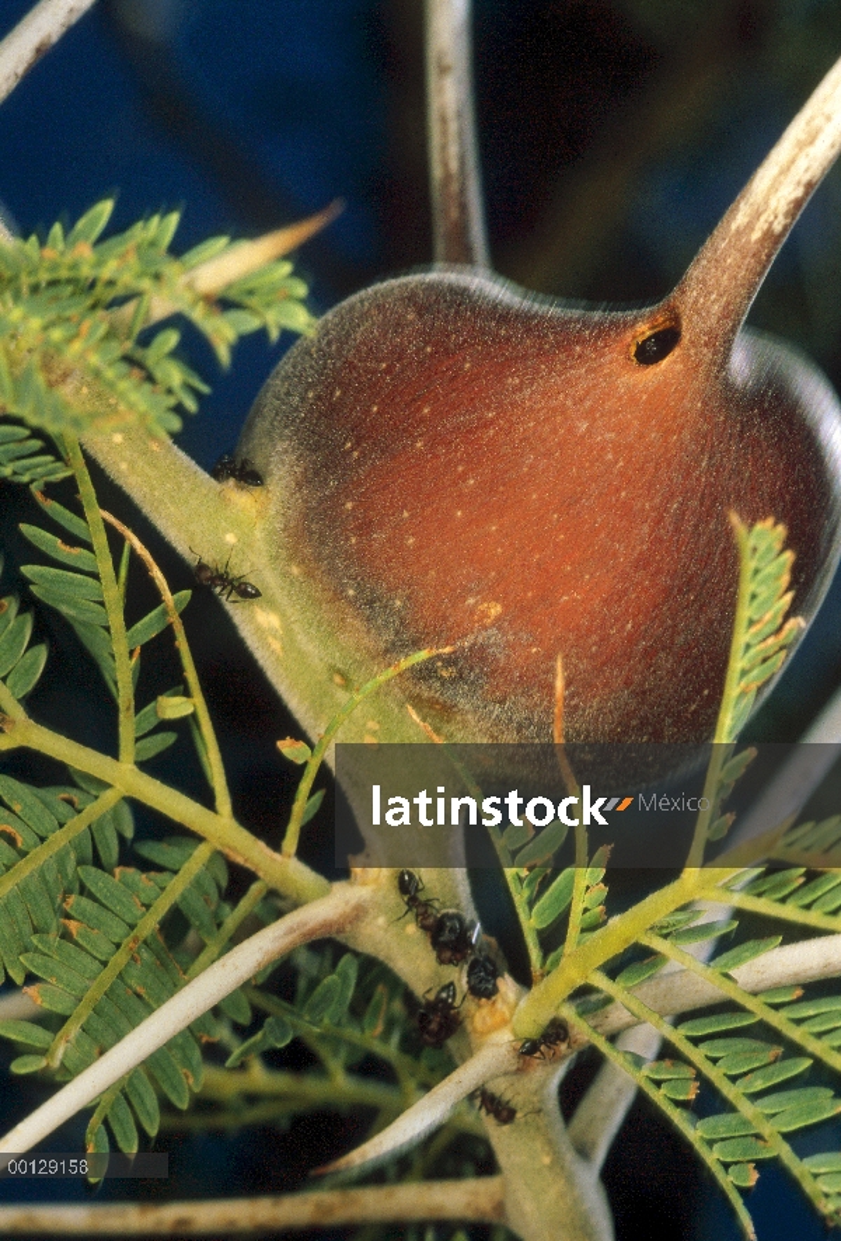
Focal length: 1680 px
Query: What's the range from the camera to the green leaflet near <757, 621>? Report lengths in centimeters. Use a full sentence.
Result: The camera sees the green leaflet near <757, 621> at a depth of 10.2 cm.
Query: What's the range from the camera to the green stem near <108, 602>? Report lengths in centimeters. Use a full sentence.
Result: The camera sees the green stem near <108, 602> at a depth of 12.3 cm.
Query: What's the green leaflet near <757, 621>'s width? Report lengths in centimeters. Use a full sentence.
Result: A gripper closing on the green leaflet near <757, 621> needs an opening of about 0.4 cm.
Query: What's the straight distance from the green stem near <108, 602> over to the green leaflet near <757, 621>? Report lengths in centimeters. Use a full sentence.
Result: In the real scene, the green stem near <108, 602> and the green leaflet near <757, 621> are separated by 4.8 cm, point to point.
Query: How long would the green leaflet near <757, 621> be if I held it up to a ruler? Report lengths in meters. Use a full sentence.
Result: Along its longest axis, the green leaflet near <757, 621> measures 0.013 m.
